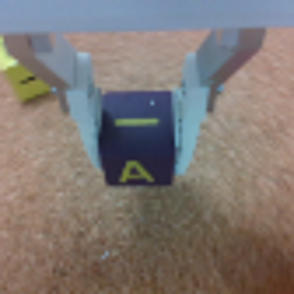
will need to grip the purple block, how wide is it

Approximately 3.4 cm.

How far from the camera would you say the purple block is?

Approximately 17.1 cm.

